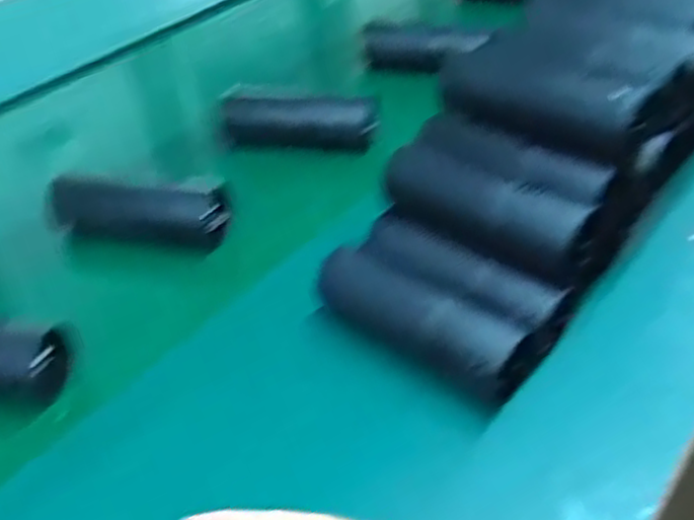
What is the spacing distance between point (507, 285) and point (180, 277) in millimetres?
313

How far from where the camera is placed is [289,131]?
788mm

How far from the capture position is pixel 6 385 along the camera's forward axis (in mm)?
532

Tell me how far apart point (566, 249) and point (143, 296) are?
389mm

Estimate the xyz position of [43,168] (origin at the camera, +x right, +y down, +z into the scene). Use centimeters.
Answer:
(-83.7, -25.1, 204.1)

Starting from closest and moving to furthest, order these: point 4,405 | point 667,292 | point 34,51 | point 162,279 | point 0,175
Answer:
point 4,405 → point 667,292 → point 162,279 → point 34,51 → point 0,175

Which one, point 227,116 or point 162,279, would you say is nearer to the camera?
point 162,279

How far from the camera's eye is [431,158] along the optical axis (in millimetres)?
583

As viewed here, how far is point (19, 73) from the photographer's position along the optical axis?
132.3 cm

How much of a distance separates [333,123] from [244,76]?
122.9cm

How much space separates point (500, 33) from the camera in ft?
2.271

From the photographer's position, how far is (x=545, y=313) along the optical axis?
19.80 inches

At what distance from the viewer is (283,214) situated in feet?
2.362

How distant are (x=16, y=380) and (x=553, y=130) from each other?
43.3cm

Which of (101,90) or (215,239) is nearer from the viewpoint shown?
(215,239)

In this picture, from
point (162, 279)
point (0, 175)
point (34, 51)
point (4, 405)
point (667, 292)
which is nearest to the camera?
point (4, 405)

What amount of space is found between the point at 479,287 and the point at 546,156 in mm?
112

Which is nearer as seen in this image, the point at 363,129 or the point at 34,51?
the point at 363,129

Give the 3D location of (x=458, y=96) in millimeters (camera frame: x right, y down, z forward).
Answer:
(95, -138, 632)

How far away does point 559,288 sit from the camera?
1.670ft

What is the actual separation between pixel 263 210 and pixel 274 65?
1191 mm

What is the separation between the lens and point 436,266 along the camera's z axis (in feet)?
1.843

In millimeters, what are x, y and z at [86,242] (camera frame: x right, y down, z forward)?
(-246, -16, 701)
